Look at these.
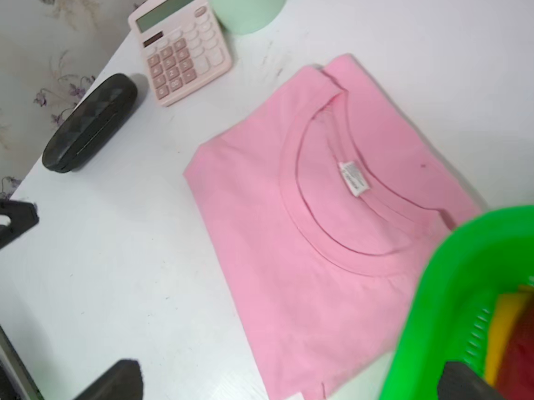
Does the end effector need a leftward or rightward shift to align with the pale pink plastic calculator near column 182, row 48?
left

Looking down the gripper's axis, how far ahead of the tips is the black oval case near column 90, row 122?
34.7 cm

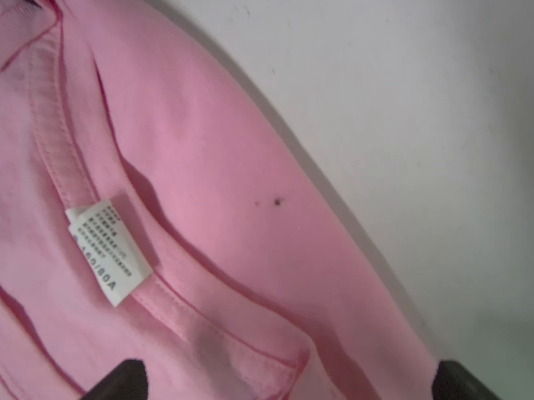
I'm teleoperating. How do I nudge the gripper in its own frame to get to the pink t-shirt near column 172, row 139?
4.2 cm left, 5.4 cm up, 5.2 cm forward

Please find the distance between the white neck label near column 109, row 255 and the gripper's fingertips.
7.2 cm

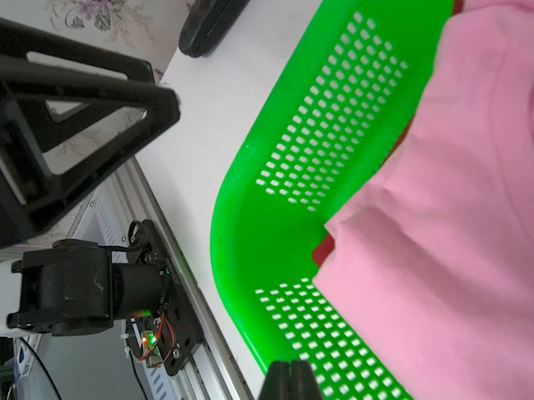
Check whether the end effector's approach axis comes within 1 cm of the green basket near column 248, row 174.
no

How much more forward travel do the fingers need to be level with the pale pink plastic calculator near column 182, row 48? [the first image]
39.2 cm

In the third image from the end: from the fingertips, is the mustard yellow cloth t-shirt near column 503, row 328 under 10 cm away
no

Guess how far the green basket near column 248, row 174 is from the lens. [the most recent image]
21.9 cm

